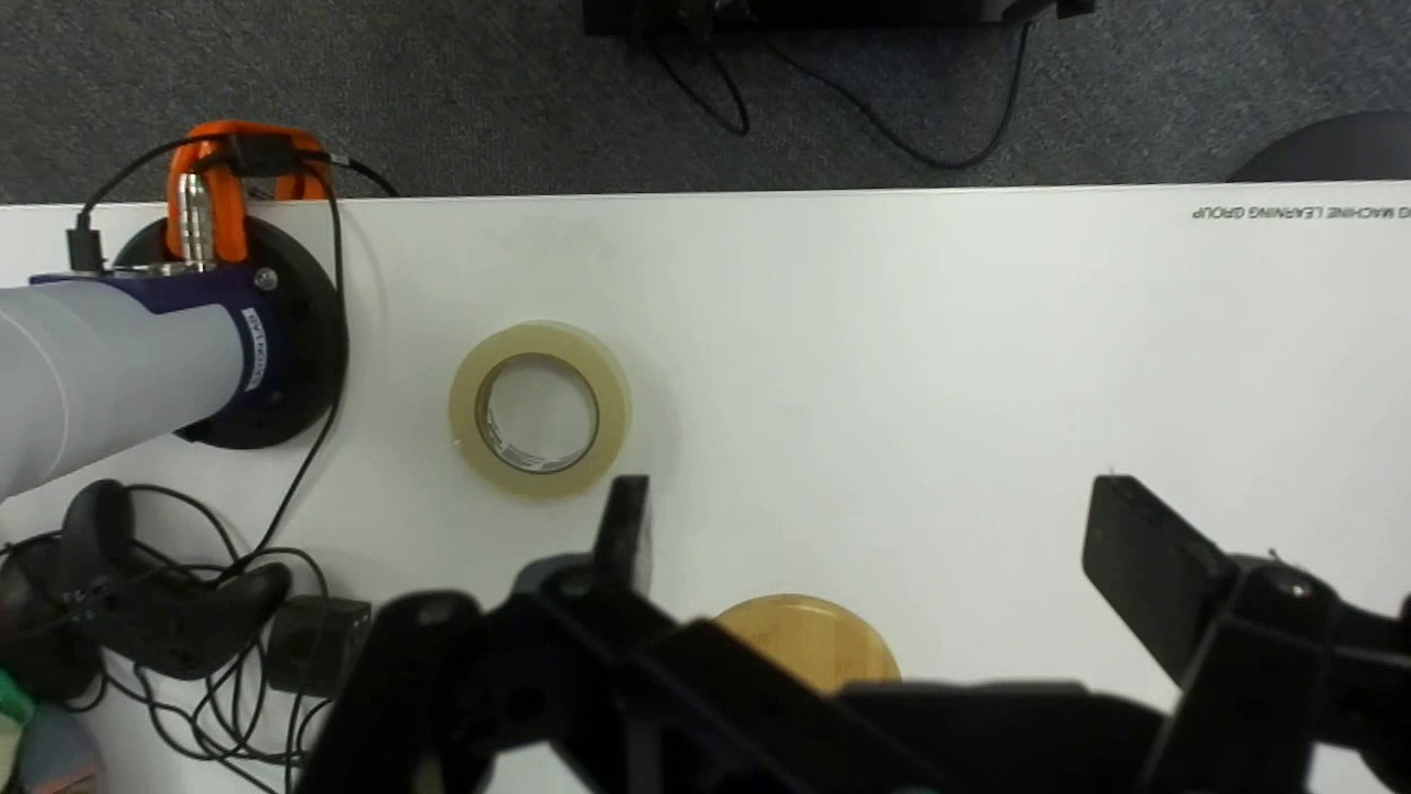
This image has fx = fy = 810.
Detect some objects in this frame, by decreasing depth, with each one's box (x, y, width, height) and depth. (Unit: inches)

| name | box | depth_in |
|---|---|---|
| small black box | [265, 596, 106, 102] | 22.5 |
| black game controller | [50, 480, 242, 199] | 22.0 |
| round wooden object | [717, 594, 184, 100] | 21.9 |
| beige tape roll | [449, 321, 182, 176] | 20.8 |
| orange clamp | [164, 120, 163, 144] | 19.6 |

